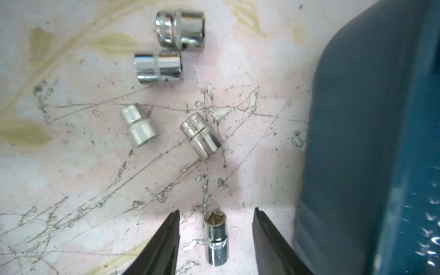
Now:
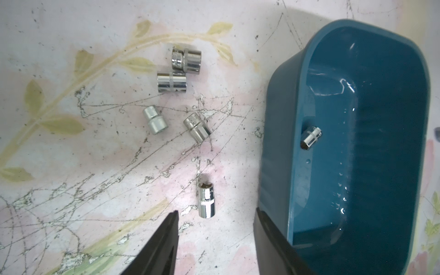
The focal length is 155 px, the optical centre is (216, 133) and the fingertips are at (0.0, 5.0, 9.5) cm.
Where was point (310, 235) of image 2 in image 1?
out of view
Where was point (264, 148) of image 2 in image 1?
[307, 163]
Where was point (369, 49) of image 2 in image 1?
out of view
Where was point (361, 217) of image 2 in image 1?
out of view
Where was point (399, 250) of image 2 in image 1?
out of view
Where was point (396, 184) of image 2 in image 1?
out of view
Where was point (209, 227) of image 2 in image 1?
[222, 268]
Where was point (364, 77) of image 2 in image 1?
out of view
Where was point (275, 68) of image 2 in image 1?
[331, 34]
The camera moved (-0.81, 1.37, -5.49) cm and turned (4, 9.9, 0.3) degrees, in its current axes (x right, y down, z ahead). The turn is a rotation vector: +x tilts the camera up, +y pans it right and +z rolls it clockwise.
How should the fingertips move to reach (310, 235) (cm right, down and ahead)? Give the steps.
In image 1: out of view, so can't triangulate
Estimated depth ≈ 21.0 cm
Right of the camera ≈ 12.7 cm
Down from the camera ≈ 12.9 cm
From the fingertips = (right, down, depth) - fingertips = (12.7, 12.9, 21.0) - (0.0, 5.0, 9.5) = (12.7, 7.9, 11.5) cm
Between the fingers? no
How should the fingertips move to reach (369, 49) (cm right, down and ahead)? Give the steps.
In image 1: out of view, so can't triangulate
Estimated depth ≈ 15.6 cm
Right of the camera ≈ 15.5 cm
Down from the camera ≈ -8.0 cm
From the fingertips = (right, down, depth) - fingertips = (15.5, -8.0, 15.6) - (0.0, 5.0, 9.5) = (15.5, -13.0, 6.1) cm
Between the fingers? no
